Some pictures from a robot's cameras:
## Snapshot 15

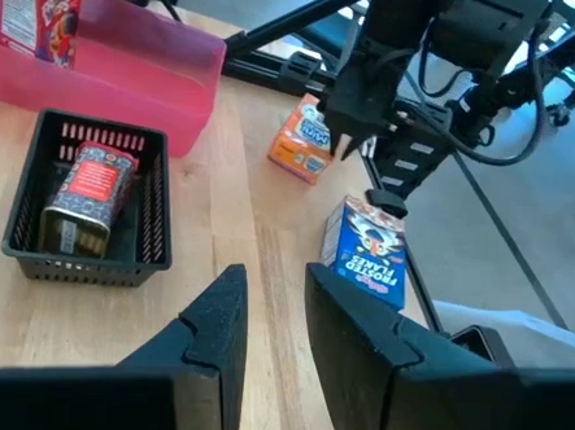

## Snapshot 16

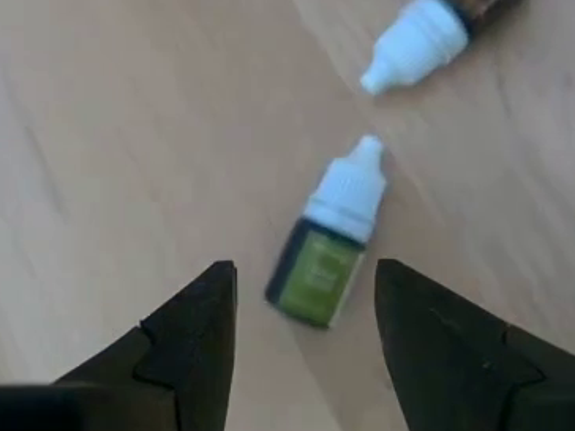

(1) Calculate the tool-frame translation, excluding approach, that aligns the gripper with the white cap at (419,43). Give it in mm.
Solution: 30 millimeters right, then 46 millimeters up
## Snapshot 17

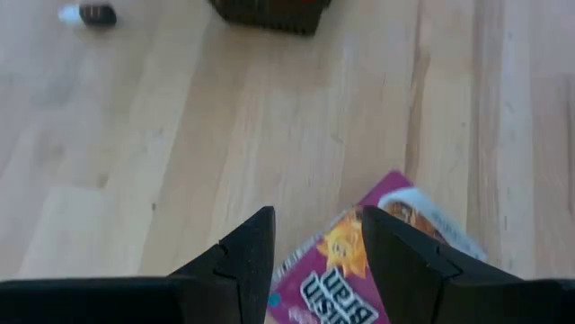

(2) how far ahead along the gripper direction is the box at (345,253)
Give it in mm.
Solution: 45 millimeters
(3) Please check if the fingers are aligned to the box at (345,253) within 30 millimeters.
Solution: No
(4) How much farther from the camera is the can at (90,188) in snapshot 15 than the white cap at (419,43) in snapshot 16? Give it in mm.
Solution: 180 millimeters
